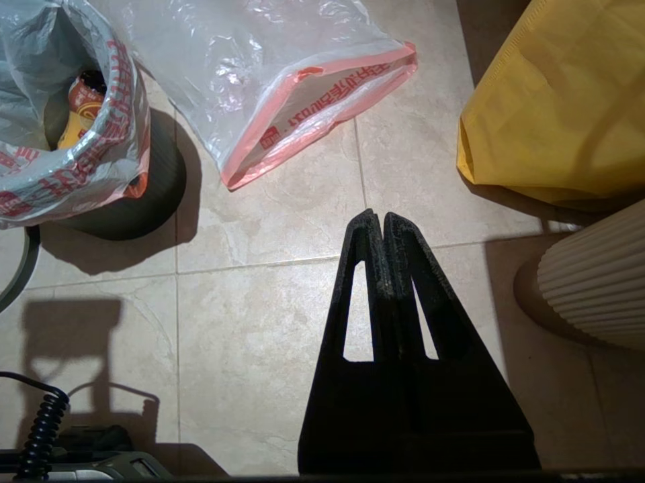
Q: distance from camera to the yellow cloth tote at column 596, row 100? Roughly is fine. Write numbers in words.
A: forty-four centimetres
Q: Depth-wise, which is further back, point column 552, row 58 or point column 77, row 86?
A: point column 77, row 86
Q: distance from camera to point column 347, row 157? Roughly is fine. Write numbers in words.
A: seventy-one centimetres
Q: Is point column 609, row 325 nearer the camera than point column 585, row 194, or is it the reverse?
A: point column 609, row 325
